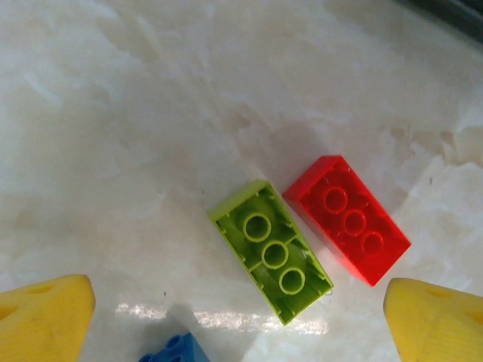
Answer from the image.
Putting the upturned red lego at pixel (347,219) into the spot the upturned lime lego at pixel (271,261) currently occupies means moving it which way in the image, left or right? left
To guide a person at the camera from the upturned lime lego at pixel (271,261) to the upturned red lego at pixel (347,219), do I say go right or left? right
